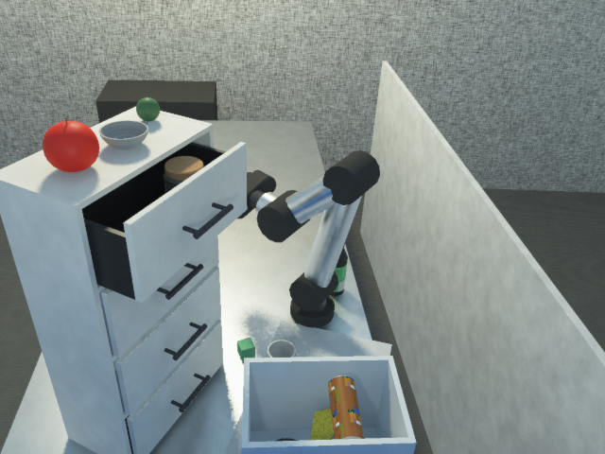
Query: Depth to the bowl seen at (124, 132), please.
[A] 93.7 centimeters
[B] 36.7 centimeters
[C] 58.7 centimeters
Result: [A] 93.7 centimeters
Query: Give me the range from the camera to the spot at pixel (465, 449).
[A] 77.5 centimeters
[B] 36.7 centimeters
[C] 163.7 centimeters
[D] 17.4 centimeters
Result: [C] 163.7 centimeters
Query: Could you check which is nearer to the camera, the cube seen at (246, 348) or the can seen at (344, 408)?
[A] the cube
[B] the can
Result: [B] the can
